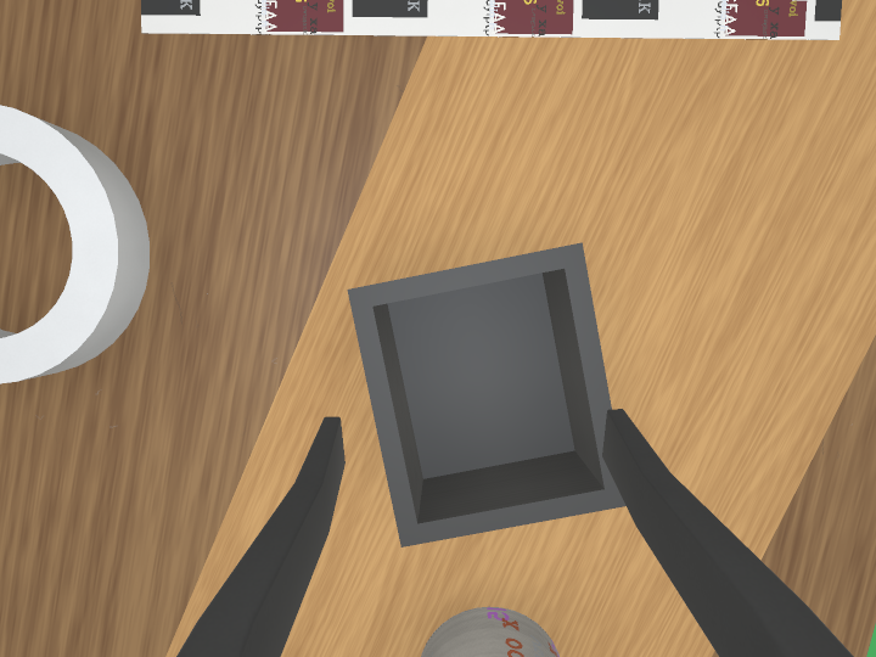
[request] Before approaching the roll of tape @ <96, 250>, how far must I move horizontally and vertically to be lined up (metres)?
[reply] 0.15 meters left / 0.03 meters up
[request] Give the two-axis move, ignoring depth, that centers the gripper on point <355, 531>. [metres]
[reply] 0.05 meters left / 0.09 meters down
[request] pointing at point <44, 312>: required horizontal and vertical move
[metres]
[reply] 0.19 meters left / 0.00 meters up
